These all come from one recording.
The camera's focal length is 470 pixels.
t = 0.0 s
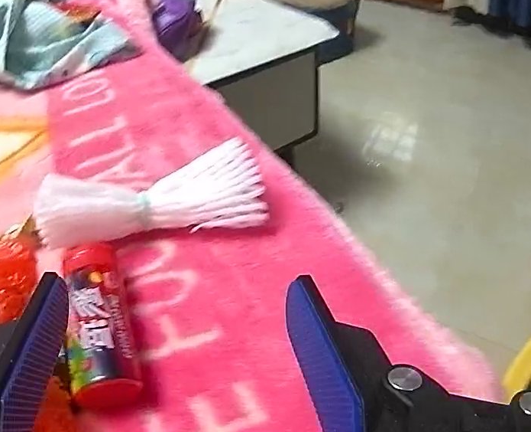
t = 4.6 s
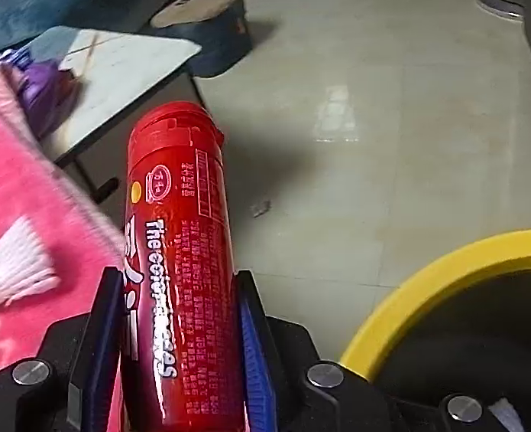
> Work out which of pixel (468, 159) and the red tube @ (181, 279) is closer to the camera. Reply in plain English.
The nearer to the camera, of pixel (468, 159) and the red tube @ (181, 279), is the red tube @ (181, 279).
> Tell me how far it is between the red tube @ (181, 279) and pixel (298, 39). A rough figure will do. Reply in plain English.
From the red tube @ (181, 279) to pixel (298, 39) it is 169 cm.
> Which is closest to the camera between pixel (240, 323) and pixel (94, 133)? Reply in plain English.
Of pixel (240, 323) and pixel (94, 133), the lower depth value goes to pixel (240, 323).
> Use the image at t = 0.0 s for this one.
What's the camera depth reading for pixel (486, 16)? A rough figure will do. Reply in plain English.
The image puts pixel (486, 16) at a depth of 187 cm.
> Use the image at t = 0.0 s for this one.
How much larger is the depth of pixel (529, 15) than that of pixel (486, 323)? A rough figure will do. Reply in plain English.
Seen from the camera, pixel (529, 15) lies further off than pixel (486, 323) by about 72 cm.
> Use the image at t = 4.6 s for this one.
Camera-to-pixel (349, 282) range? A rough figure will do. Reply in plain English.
Pixel (349, 282) appears at a camera distance of 92 cm.
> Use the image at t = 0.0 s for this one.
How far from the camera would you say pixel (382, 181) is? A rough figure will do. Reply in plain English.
Pixel (382, 181) appears at a camera distance of 117 cm.
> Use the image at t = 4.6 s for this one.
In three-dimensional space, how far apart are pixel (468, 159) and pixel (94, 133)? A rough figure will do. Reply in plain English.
Going straight from pixel (468, 159) to pixel (94, 133) covers 84 cm.
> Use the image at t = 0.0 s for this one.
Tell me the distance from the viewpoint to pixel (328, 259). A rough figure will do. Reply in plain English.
The range from the camera to pixel (328, 259) is 28 cm.
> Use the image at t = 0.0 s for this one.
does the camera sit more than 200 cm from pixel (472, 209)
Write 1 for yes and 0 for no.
0
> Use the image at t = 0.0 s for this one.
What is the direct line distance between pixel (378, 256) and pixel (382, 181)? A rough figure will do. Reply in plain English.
The real-world distance between pixel (378, 256) and pixel (382, 181) is approximately 25 cm.
